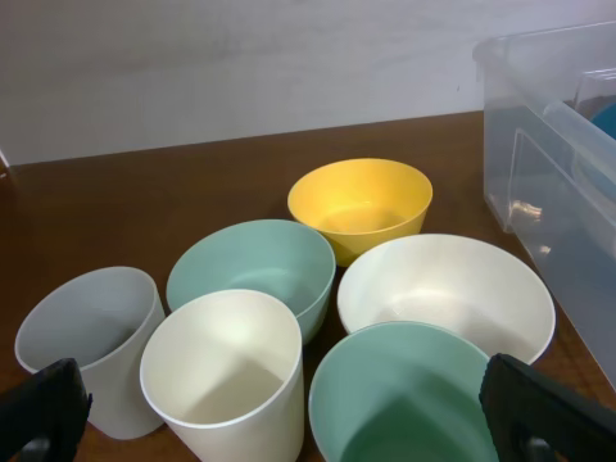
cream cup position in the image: (221,372)
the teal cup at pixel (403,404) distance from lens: 21.3cm
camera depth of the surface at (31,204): 53.1cm
